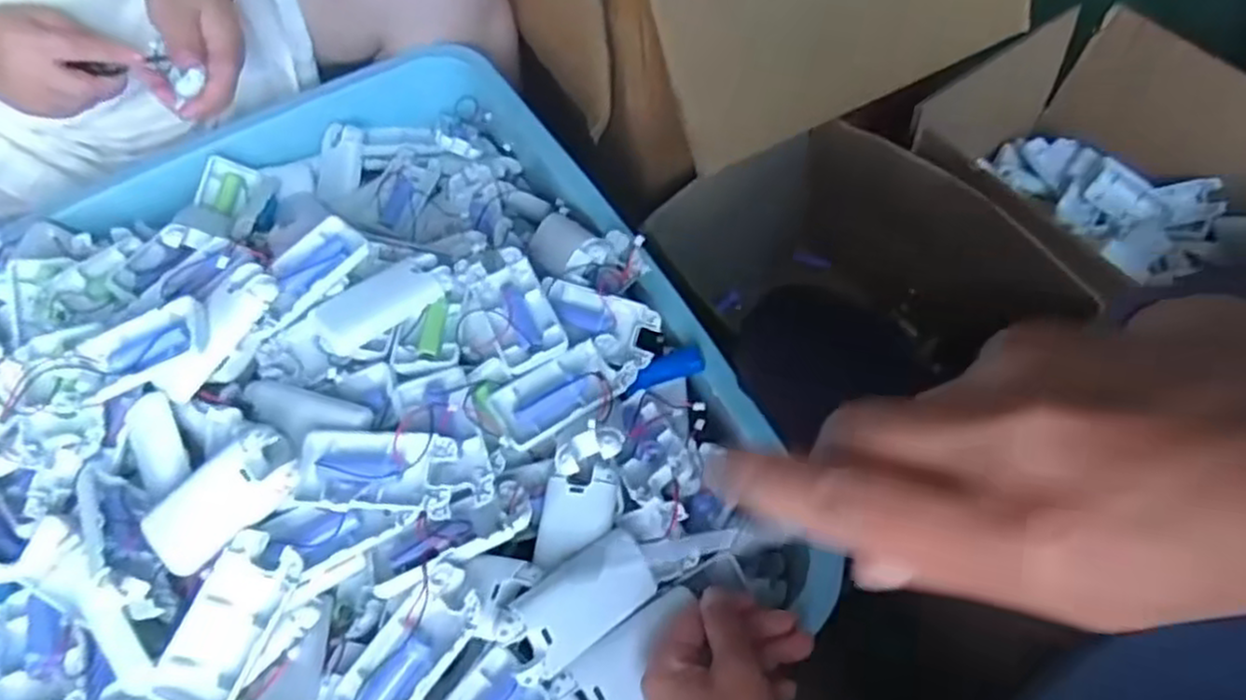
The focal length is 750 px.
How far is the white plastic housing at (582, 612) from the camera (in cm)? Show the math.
Edges: (528, 642), (642, 550)
True size ≈ 8.2 cm
Size in pixels = √((642 − 528)² + (642 − 550)²) = 146 px
Distance = focal length × true size / size in pixels = 750 × 8.2 / 146 = 42.1 cm
